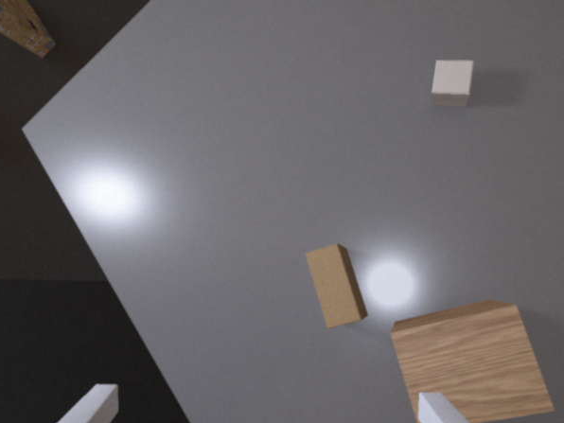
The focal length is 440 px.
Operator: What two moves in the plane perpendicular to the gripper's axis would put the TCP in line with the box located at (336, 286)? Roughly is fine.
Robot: Roughly 51 millimeters right and 3 millimeters up.
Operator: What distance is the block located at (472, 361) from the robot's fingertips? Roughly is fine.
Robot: It's 166 millimeters.
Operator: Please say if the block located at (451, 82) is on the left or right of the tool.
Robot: I'm going with right.
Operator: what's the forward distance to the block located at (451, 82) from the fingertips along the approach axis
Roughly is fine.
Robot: The block located at (451, 82) is 211 millimeters ahead.
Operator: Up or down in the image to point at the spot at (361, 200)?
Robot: Up, in its own frame.
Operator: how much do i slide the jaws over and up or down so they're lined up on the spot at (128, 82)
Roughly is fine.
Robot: Move 157 millimeters left and 194 millimeters up.
